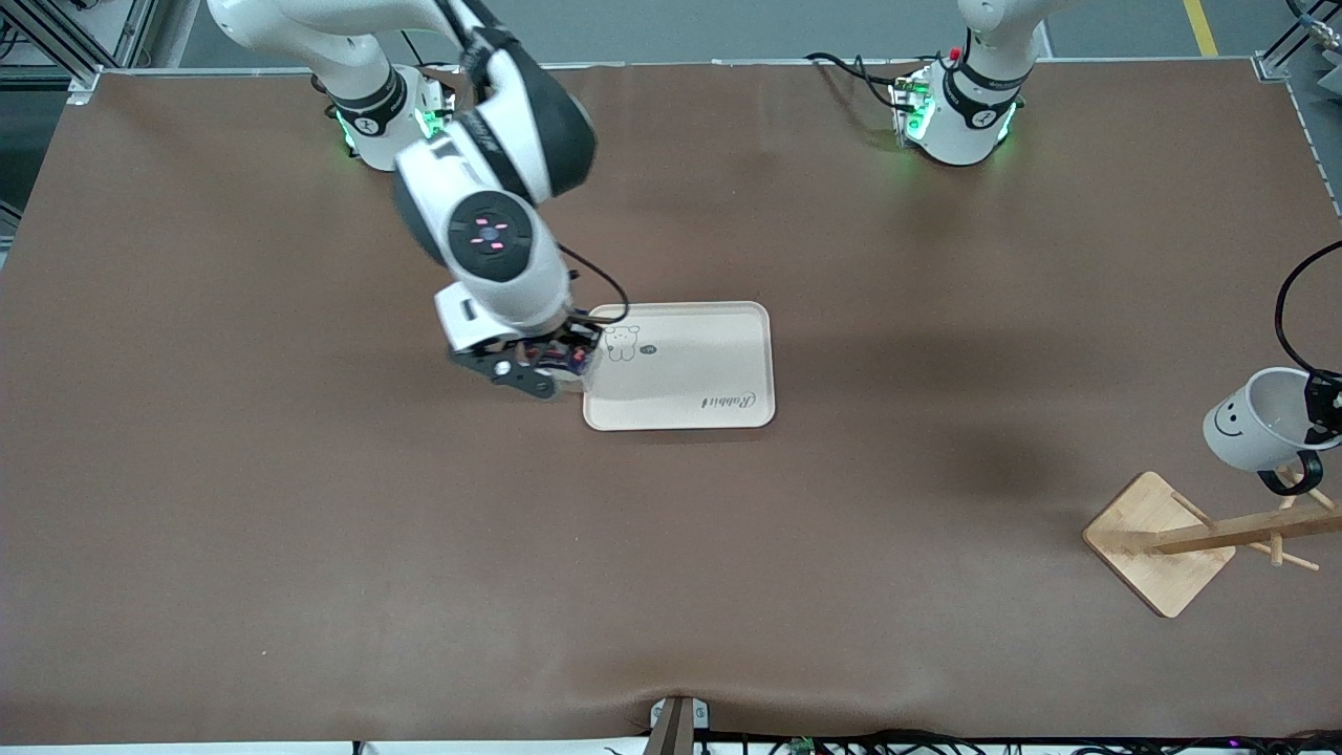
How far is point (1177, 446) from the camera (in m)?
1.078
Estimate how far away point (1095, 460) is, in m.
1.067
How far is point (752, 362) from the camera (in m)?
1.132
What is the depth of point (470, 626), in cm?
100.4
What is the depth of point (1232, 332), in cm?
114.3
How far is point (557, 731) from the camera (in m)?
0.943
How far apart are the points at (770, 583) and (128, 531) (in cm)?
97.9
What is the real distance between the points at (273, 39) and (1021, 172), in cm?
122.8
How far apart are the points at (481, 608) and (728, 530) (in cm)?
38.1
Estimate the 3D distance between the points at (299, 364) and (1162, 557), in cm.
137.7
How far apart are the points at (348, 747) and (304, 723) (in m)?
0.076
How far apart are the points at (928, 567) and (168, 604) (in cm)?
112.3
